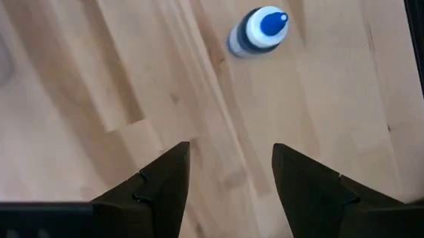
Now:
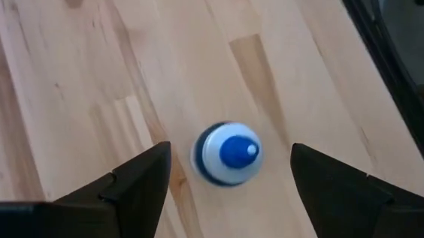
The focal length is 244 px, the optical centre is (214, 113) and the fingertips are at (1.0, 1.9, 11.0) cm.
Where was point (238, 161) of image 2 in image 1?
[274, 27]
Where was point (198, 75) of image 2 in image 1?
out of view
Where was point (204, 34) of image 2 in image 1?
out of view
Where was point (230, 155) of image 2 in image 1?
[268, 25]
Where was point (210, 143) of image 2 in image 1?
[254, 18]
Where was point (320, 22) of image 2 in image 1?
out of view
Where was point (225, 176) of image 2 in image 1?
[262, 41]
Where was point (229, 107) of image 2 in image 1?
out of view
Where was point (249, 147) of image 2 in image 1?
[282, 16]
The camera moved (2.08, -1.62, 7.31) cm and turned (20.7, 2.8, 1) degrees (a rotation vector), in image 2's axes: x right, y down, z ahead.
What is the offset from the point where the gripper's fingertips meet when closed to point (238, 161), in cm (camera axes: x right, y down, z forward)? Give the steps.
Same point in image 1: (274, 27)
Lens distortion: small
With the camera's turn undone = (274, 27) rotated by (-20.7, -2.8, -1) degrees = (258, 118)
Disparity in y = 118 − 161 = -43 px
Pixels from centre = 118 − 113 = 5 px
Depth = (focal length × move down − pixels from centre × move ahead) ÷ disparity = (244 × (-1.62) − 5 × 7.31) ÷ (-43) = (-395.28 − 36.55) ÷ (-43) = -431.83 ÷ (-43) = 10.0 cm
Right of the camera = (x − centre x) × depth ÷ focal length = (238 − 214) × 10.0 ÷ 244 = 1.0 cm
Down from the camera = (y − centre y) × depth ÷ focal length = (161 − 113) × 10.0 ÷ 244 = 2.0 cm
Offset = (right, down, depth) − fingertips = (1.0, 2.0, 10.0) − (1.0, 1.9, 11.0) = (0.0, 0.1, -1.0) cm
If I closed now, would that point be between the fingertips? yes
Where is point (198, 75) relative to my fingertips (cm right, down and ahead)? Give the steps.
Same point in image 1: out of view, so can't triangulate
Depth by eye ≈ 21.6 cm
Right of the camera = (x − centre x) × depth ÷ focal length = (198 − 214) × 21.6 ÷ 244 = -1.4 cm
Down from the camera = (y − centre y) × depth ÷ focal length = (75 − 113) × 21.6 ÷ 244 = -3.4 cm
Offset = (right, down, depth) − fingertips = (-1.4, -3.4, 21.6) − (1.0, 1.9, 11.0) = (-2.4, -5.3, 10.6) cm
If I closed now, would that point be between the fingertips? no
